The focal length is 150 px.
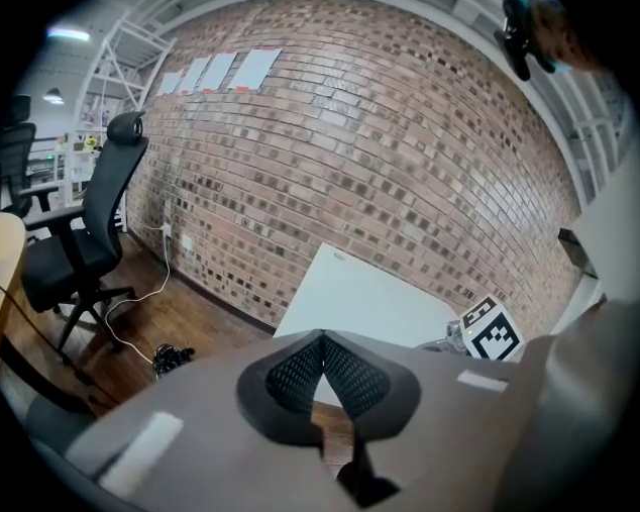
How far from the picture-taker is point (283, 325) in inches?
8.79

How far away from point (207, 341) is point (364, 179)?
1.212 meters

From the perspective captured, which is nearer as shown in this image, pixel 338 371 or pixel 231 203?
pixel 338 371

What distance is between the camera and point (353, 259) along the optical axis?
0.678 meters

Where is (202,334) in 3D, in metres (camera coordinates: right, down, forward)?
(-0.715, 0.482, 0.733)

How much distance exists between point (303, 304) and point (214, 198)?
807 mm

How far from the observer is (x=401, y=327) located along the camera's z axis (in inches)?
13.63

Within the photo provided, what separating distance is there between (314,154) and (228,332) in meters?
1.128

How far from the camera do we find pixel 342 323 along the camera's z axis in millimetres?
284

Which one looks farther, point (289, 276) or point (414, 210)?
point (289, 276)

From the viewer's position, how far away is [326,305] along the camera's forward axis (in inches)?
12.42

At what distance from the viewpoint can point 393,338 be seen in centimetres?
29.6

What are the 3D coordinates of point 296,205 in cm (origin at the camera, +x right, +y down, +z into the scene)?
(-10.9, -23.2, 67.5)

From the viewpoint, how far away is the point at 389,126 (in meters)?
0.502

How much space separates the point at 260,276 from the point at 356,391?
841mm

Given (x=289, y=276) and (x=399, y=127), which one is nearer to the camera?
(x=399, y=127)

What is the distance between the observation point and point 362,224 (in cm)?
66.4

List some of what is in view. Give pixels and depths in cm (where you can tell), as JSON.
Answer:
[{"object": "black office chair", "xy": [85, 239]}, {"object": "white cable", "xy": [168, 272]}, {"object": "brick wall", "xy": [402, 148], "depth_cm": 52.8}]
